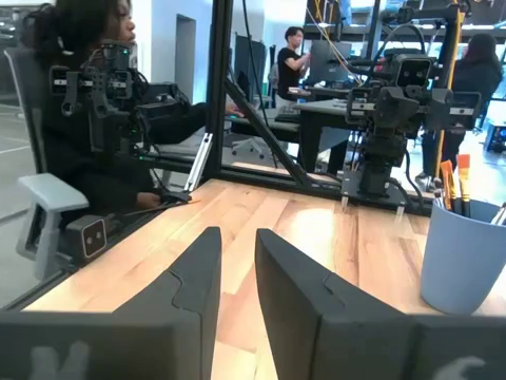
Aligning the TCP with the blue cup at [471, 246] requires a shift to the right.
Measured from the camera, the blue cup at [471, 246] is thirty-five centimetres away.
